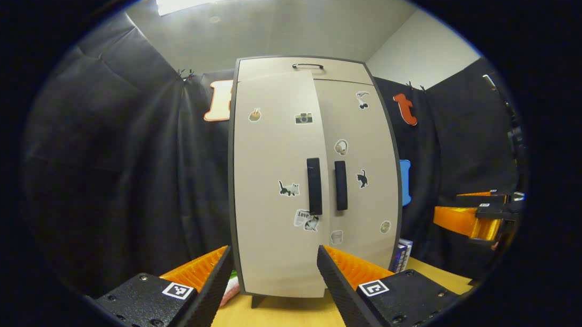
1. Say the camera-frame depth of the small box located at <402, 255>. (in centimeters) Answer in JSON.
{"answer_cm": 49.4}
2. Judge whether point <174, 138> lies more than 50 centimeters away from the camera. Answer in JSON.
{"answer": true}
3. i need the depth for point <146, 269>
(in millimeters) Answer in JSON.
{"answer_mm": 339}
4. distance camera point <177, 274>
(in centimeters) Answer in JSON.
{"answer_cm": 6.9}
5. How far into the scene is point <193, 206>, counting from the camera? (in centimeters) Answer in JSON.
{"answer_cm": 71.2}
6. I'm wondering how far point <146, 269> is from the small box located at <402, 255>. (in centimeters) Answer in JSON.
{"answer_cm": 104.4}
